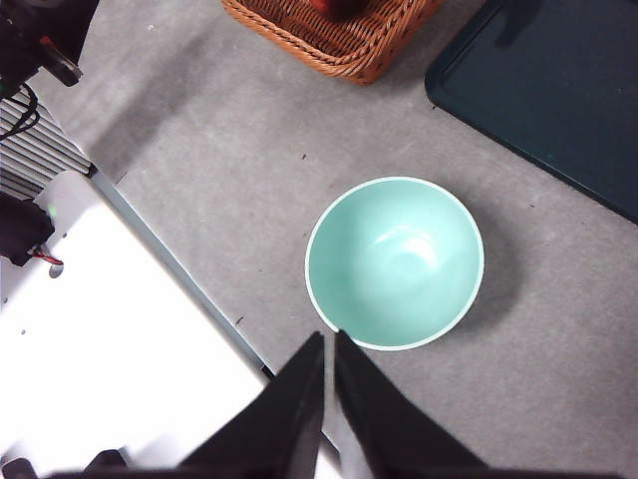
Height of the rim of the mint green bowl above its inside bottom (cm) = 5.8
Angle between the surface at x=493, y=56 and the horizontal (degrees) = 1
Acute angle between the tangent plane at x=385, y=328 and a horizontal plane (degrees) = 58
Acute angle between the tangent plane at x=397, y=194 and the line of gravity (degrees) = 16
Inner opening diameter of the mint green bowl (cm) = 11.0
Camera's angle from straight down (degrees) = 28
